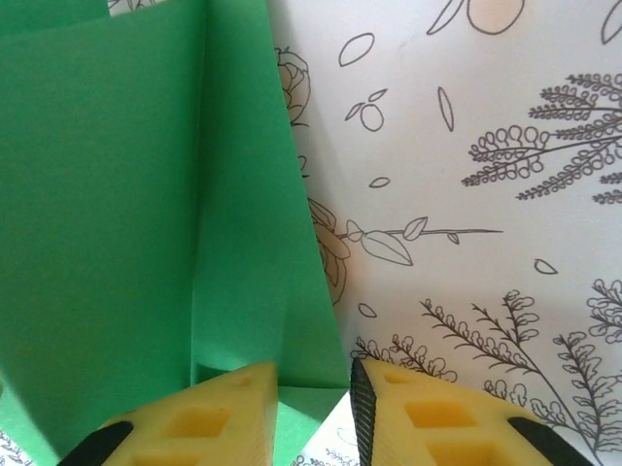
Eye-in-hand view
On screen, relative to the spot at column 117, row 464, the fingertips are higher.
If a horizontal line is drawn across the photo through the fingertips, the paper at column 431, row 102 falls above it.
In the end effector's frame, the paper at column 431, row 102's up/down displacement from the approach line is 2.5 inches up.
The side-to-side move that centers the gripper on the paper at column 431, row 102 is 0.9 inches to the right.
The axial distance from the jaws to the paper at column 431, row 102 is 0.3 inches.
